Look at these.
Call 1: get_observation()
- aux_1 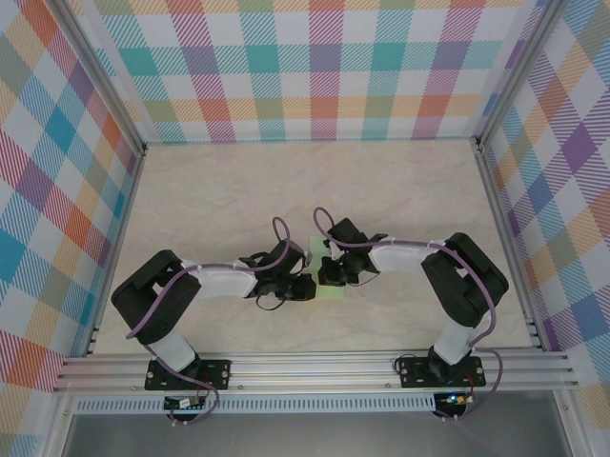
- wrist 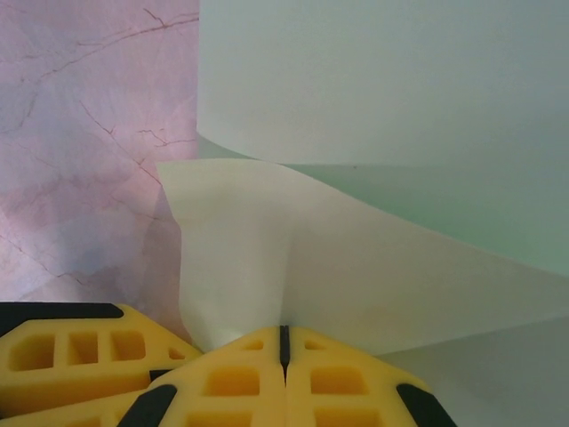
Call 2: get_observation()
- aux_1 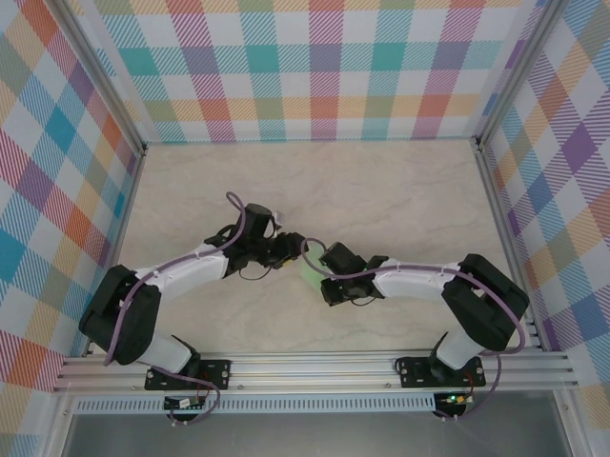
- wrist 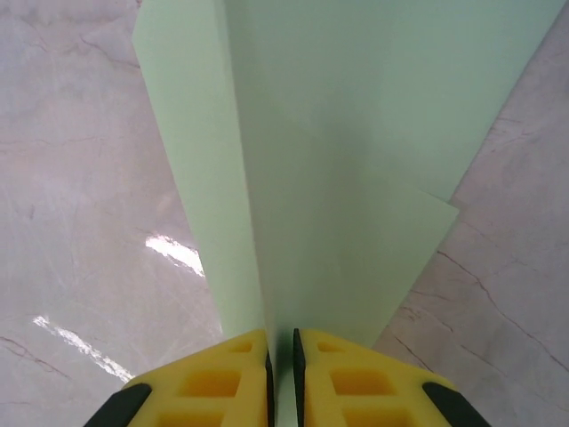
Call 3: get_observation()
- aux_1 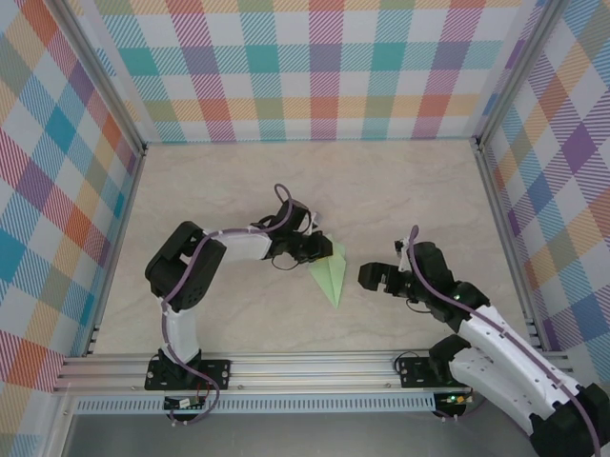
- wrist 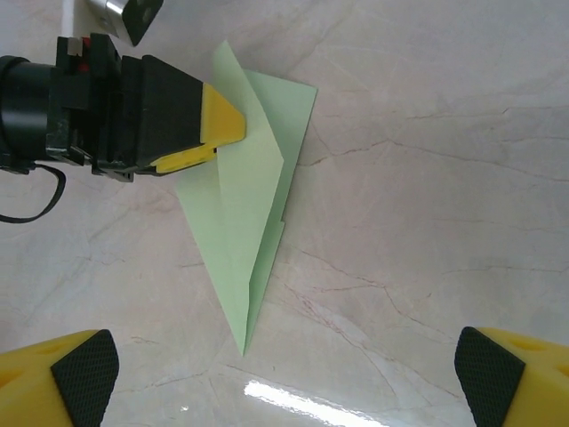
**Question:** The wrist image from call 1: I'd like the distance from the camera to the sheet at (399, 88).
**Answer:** 6.2 centimetres

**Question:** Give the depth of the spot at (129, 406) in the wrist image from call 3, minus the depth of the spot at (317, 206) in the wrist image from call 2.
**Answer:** 19.1 centimetres

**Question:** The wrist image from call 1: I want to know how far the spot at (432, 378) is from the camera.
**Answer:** 7.5 centimetres

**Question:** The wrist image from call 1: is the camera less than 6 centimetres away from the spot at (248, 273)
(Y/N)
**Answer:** N

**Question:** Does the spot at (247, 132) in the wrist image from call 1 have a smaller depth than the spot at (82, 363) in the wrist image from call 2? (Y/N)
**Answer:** Y

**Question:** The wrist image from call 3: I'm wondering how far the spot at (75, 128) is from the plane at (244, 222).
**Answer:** 11.7 centimetres

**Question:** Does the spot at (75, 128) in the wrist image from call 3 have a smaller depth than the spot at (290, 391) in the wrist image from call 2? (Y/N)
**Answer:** N

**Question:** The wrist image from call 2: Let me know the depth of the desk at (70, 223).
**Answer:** 11.2 centimetres

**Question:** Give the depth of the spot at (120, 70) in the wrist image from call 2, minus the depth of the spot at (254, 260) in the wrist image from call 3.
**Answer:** -14.0 centimetres

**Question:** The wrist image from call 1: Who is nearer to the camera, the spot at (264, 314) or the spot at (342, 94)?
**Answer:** the spot at (342, 94)

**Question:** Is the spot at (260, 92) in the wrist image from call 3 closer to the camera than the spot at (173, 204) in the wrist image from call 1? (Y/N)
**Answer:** N

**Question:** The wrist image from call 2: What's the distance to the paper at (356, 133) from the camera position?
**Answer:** 8.3 centimetres

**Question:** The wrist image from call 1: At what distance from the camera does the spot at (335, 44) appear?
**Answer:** 6.5 centimetres

